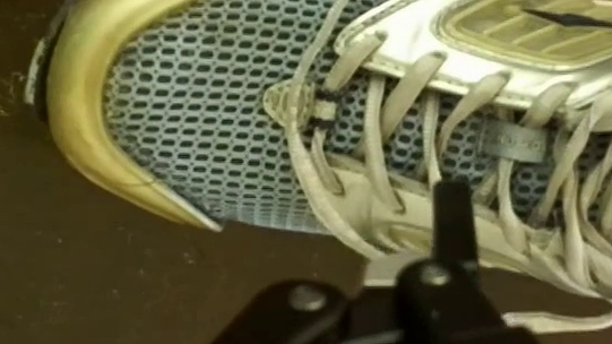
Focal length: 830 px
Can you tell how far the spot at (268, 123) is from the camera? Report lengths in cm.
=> approx. 23.5 cm
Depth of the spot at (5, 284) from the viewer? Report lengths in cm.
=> approx. 30.9 cm
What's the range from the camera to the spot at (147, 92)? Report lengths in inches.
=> approx. 9.1 in
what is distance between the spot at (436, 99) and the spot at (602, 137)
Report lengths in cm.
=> approx. 4.6 cm
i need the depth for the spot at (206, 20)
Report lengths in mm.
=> approx. 228 mm
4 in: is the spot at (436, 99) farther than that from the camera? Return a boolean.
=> true
